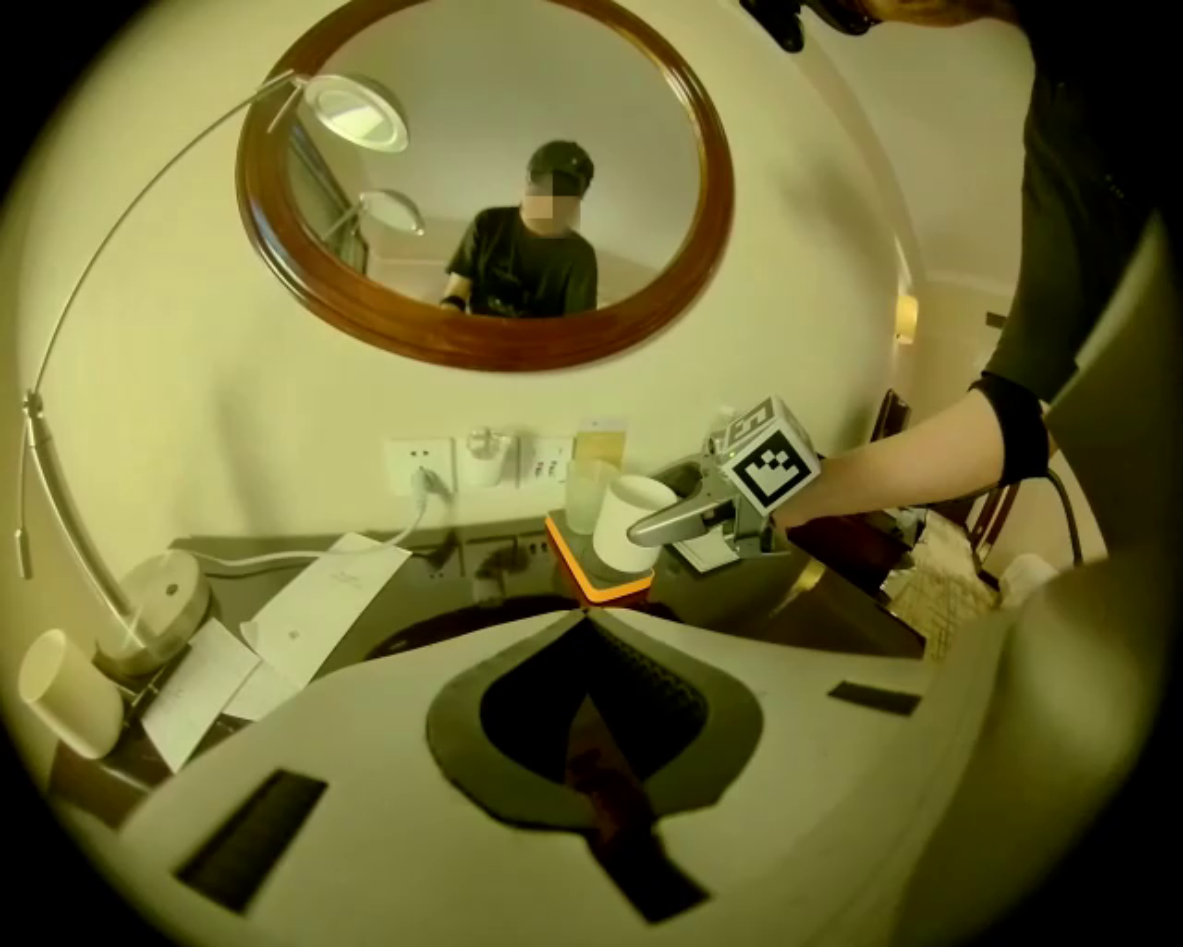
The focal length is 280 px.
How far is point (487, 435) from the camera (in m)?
0.345
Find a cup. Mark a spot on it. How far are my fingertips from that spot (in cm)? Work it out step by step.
Where the fingertips would meet: at (602, 598), depth ≈ 11.0 cm
Cup: at (621, 550), depth ≈ 30.6 cm
Forward = object depth - fingertip depth = 30.6 - 11.0 = 19.6 cm
Right of the fingertips ≈ 3.6 cm
Down from the fingertips ≈ 3.7 cm
Distance = sqrt(forward^2 + right^2 + down^2) = sqrt(19.6^2 + 3.6^2 + 3.7^2) = 20.3 cm
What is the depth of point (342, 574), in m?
0.274
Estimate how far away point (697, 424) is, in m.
0.574
